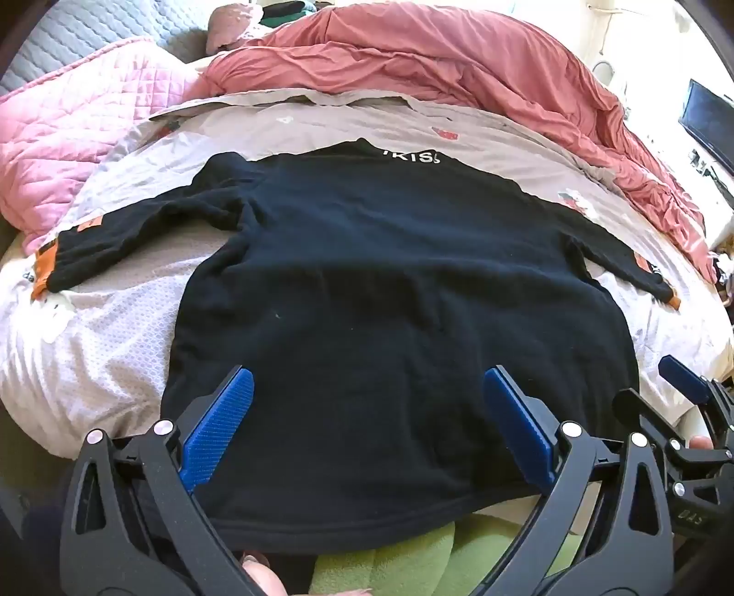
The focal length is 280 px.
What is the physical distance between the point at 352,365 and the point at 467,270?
0.120m

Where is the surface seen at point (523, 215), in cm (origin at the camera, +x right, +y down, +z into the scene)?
(20.9, -10.4, 32.6)

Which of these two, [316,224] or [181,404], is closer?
[181,404]

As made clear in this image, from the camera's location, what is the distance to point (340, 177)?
31.7 cm

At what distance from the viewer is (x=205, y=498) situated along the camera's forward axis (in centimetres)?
10.6

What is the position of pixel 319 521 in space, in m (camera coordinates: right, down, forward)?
(-0.024, 0.115, 0.107)

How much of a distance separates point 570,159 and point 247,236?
793 millimetres

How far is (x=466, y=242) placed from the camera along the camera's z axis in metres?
0.268

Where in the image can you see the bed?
[115, 330]

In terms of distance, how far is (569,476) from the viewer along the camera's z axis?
4.4 cm

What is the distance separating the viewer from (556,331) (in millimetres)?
204

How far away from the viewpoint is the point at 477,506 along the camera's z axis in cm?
12.4

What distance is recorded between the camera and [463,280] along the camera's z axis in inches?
8.43

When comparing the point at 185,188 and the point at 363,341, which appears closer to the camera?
the point at 363,341

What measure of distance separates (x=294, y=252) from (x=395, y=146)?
1.029 feet

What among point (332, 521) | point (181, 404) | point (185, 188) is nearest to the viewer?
point (332, 521)

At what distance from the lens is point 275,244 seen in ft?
0.736

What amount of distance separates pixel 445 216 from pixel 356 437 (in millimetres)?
242
